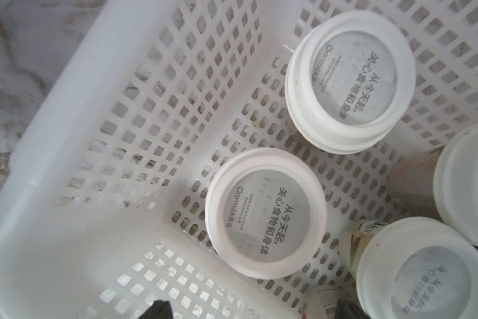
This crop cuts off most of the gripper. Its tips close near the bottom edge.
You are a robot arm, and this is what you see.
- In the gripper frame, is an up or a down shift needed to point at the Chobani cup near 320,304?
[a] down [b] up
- a
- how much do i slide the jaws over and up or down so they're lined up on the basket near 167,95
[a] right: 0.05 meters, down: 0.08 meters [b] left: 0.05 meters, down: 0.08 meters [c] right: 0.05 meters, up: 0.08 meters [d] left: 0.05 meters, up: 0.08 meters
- d
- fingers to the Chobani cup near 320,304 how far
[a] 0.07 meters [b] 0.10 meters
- b
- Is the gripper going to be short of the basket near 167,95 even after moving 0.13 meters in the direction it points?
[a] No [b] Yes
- a
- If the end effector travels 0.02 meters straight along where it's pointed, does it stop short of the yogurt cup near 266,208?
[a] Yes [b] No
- a
